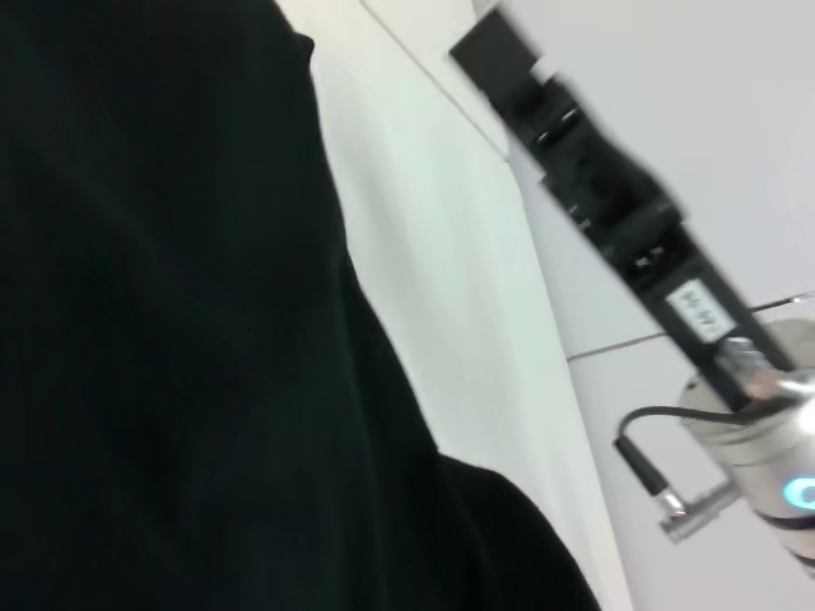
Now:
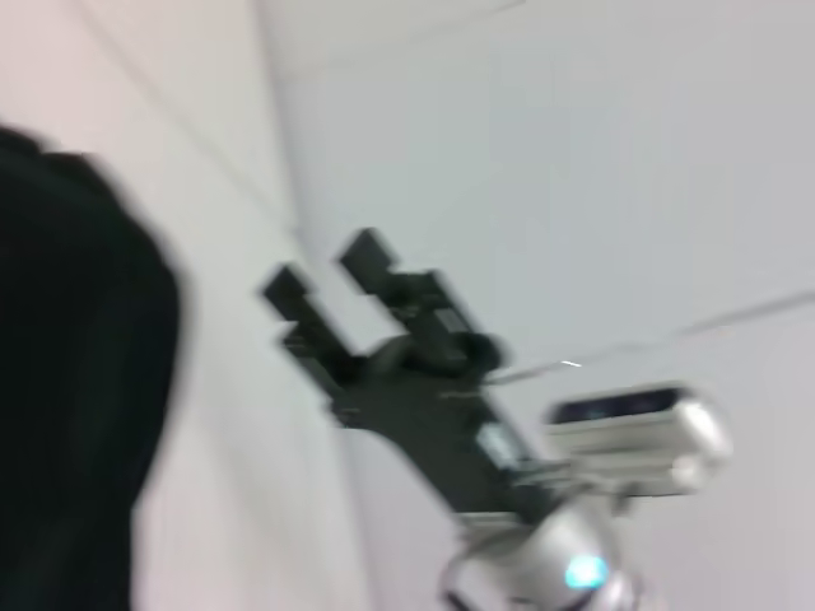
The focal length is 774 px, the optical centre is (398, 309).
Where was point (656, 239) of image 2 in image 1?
out of view
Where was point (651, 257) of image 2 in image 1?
out of view
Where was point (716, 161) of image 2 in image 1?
out of view
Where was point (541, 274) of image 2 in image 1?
[790, 188]
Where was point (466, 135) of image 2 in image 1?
[698, 38]
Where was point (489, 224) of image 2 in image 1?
[726, 136]
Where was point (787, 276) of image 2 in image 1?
out of view
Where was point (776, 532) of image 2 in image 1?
out of view
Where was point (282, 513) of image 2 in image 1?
[514, 441]
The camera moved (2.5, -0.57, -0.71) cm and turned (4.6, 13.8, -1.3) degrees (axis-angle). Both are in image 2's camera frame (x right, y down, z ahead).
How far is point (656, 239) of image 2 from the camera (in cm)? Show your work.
Same point in image 1: out of view, so can't triangulate
Depth by eye ~ 64.5 cm
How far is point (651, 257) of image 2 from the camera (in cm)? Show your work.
Same point in image 1: out of view, so can't triangulate
Depth by eye ~ 64.3 cm
